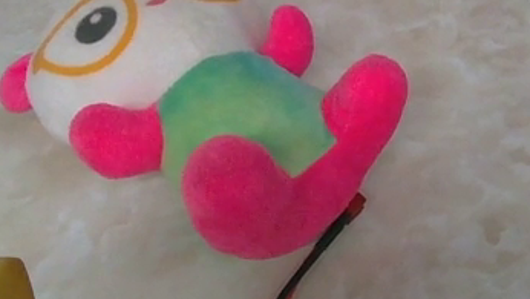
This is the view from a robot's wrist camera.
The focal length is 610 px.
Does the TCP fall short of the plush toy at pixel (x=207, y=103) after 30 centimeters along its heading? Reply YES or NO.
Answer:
NO
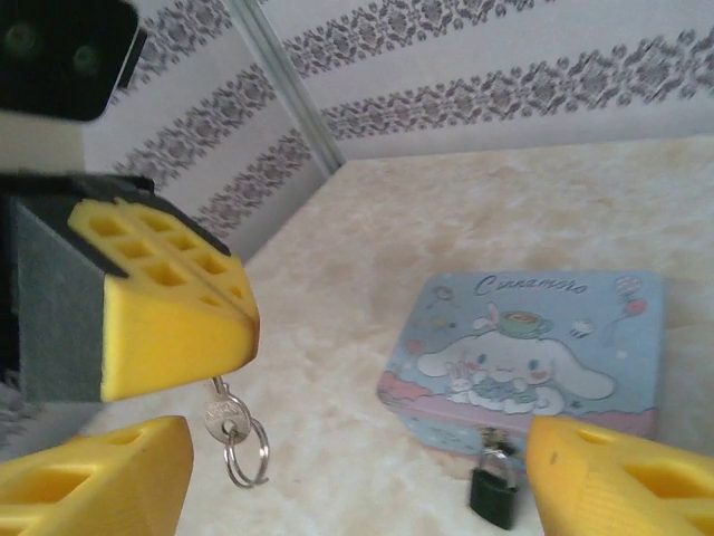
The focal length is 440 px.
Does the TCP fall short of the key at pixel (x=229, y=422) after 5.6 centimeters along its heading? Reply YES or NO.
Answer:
NO
